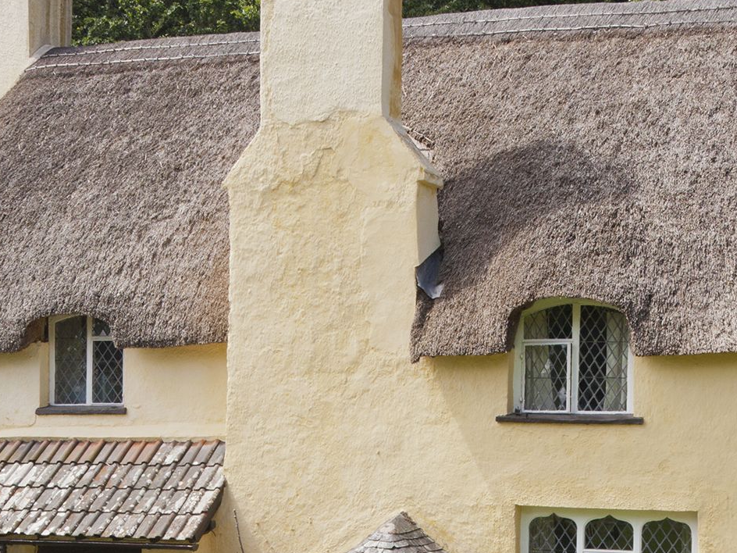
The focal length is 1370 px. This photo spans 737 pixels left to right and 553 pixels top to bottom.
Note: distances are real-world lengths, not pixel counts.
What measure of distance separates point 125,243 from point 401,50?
12.5 ft

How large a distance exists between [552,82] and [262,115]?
3.36 metres

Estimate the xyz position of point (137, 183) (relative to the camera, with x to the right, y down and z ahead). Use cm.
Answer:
(-270, -108, 1629)

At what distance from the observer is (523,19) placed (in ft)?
53.6

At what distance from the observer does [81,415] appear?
15468 mm

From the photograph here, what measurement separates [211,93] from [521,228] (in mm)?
5353

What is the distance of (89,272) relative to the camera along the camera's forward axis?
15392 millimetres

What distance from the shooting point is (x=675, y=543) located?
1280 cm

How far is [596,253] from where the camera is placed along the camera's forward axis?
13.0 metres

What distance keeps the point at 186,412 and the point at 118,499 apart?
4.35 feet

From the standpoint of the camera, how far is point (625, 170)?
1382cm

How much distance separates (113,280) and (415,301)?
12.2 feet

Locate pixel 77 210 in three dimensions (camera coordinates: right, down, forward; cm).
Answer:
(-339, -77, 1623)

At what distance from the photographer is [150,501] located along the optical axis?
1402 centimetres

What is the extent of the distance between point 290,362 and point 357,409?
2.88ft

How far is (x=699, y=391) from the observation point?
490 inches

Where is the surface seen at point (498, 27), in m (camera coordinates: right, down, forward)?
(1.57, -2.97, 16.38)

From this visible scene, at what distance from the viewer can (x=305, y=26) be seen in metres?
14.2
